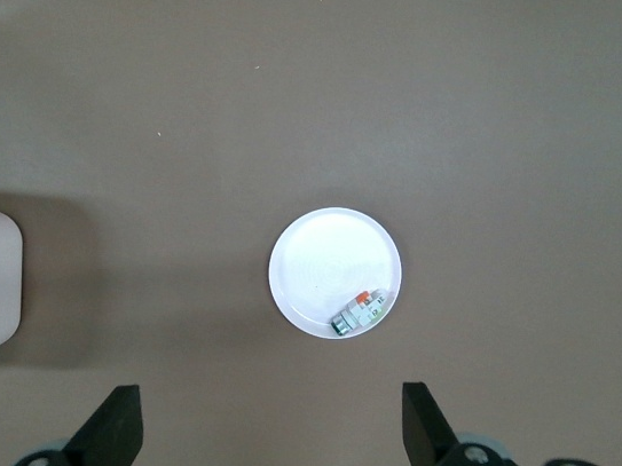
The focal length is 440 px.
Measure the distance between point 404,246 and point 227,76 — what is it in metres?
0.348

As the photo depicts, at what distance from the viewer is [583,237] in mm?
630

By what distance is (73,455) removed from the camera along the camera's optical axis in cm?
11.2

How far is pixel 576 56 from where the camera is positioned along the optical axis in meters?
0.614

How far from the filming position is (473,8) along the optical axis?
24.03 inches

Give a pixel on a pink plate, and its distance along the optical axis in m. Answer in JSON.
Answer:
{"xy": [322, 258], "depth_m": 0.633}

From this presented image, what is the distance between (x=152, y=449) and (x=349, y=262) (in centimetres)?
40.6

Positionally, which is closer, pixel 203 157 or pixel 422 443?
pixel 422 443

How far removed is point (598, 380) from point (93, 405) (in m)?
0.741

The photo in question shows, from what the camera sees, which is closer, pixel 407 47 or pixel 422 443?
pixel 422 443

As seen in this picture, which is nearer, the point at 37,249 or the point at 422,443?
the point at 422,443

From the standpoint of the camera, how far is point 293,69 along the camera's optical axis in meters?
0.618

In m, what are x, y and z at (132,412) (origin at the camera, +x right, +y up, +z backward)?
(-0.057, -0.058, -0.140)

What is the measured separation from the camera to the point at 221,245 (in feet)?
2.086

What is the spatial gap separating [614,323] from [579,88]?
33.6cm

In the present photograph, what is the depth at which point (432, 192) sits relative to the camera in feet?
2.059

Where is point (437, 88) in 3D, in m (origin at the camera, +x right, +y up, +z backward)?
(0.175, 0.201, -0.618)

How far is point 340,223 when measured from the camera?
628mm
